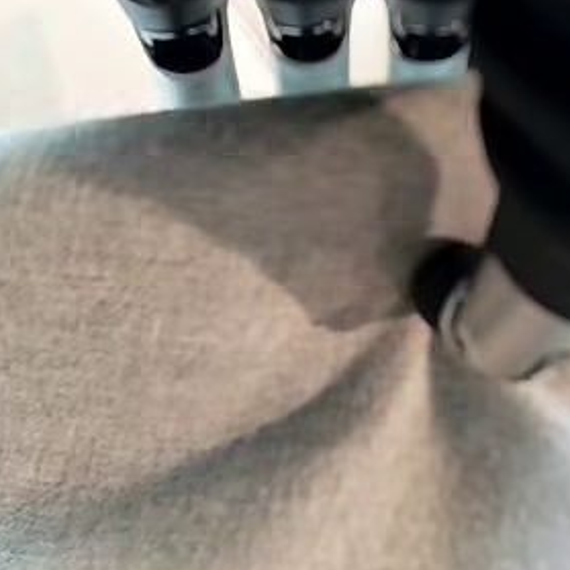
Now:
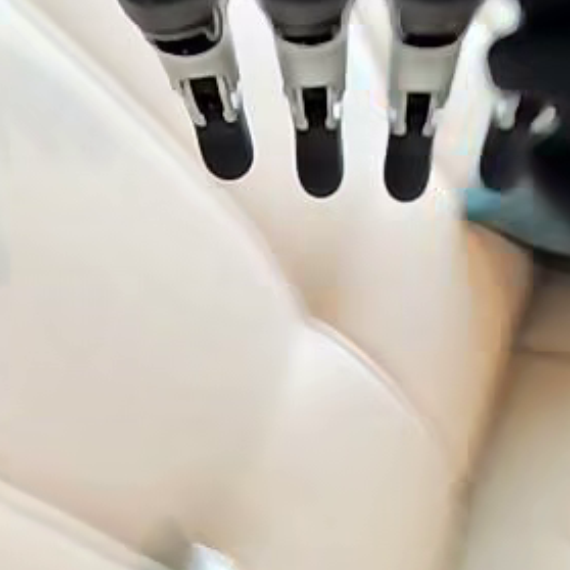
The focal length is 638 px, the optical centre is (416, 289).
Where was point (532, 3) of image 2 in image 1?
on the gripper
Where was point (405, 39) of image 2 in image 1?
on the gripper
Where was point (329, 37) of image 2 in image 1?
on the gripper
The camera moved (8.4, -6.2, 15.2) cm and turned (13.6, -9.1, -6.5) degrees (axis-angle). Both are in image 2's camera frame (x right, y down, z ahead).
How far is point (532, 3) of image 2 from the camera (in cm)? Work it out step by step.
Same point in image 1: it moves with the camera, so can't triangulate
Depth ≈ 5.6 cm
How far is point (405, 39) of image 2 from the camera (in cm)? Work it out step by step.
Same point in image 1: it moves with the camera, so can't triangulate
Depth ≈ 13.8 cm
